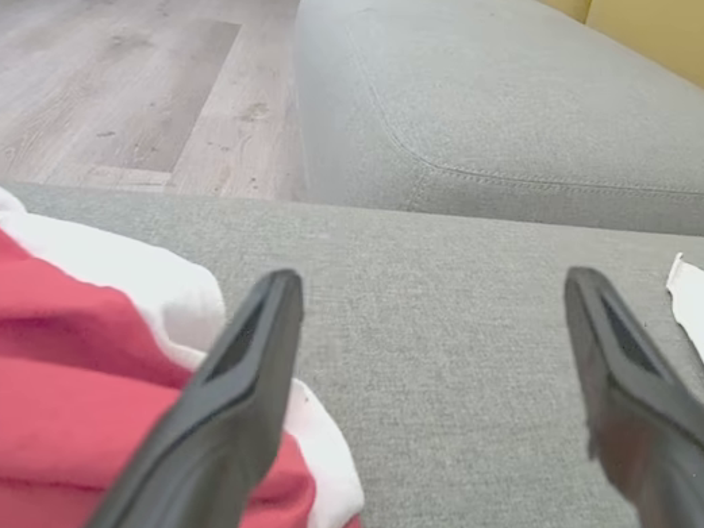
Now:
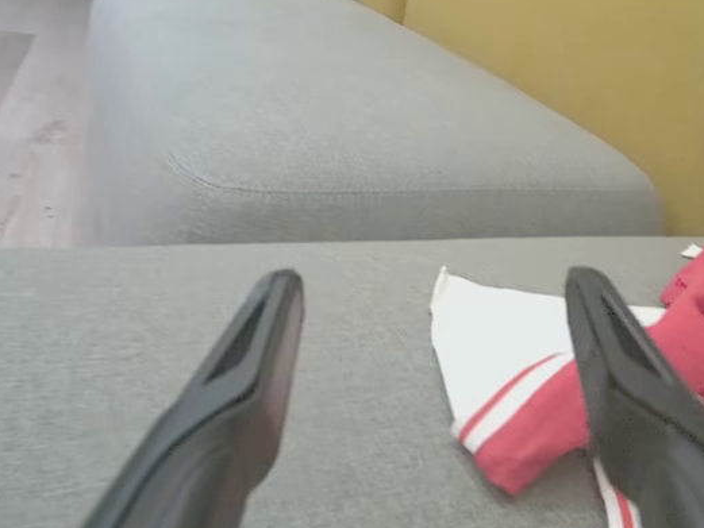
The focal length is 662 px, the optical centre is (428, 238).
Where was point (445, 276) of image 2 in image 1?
[679, 263]
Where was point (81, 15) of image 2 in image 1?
[283, 8]
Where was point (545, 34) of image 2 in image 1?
out of view
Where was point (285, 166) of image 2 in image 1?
[499, 153]
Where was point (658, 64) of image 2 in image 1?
out of view
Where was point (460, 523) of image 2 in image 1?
out of view
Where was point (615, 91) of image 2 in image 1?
out of view
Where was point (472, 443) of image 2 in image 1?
out of view
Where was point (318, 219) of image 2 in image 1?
[525, 205]
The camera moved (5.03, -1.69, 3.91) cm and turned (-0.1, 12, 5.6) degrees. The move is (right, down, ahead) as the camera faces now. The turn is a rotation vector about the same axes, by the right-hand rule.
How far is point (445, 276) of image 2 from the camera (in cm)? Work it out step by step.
Same point in image 1: (679, 263)
Lens distortion: small
Without the rotation = (679, 263) rotated by (0.1, -12, -5.6) degrees = (531, 244)
Disparity in x = 531 - 445 = 86 px
Pixels from centre = 531 - 428 = 103 px
Depth = (focal length * move right - pixels from centre * move ahead) / disparity = (662 * 5.03 - 103 * 3.91) / 86 = (3329.86 - 402.73) / 86 = 2927.13 / 86 = 34.0 cm
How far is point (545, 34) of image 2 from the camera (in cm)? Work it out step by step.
Same point in image 1: out of view, so can't triangulate
Estimated depth ~ 105.1 cm
